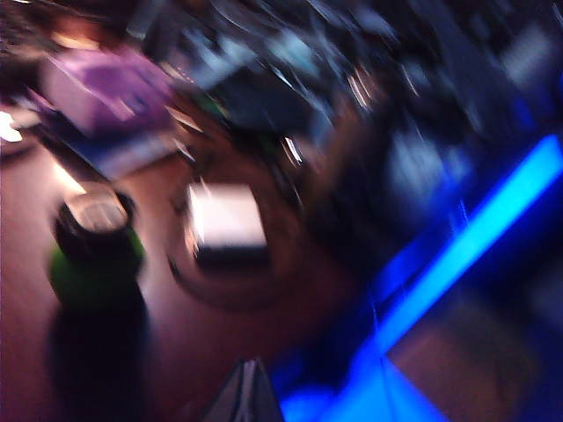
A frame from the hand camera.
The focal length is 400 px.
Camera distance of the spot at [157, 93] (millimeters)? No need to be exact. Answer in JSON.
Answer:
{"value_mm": 563}
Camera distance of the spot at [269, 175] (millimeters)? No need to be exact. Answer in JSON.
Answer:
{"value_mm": 599}
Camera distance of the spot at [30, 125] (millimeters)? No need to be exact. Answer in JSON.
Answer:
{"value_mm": 530}
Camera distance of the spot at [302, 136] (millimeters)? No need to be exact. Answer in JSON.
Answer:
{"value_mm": 644}
